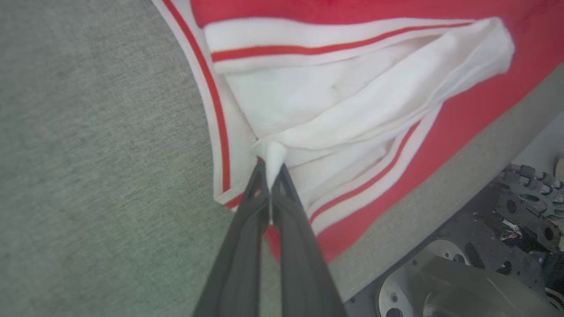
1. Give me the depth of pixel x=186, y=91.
about 108 millimetres
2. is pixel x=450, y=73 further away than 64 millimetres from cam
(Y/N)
Y
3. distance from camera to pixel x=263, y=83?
about 110 millimetres
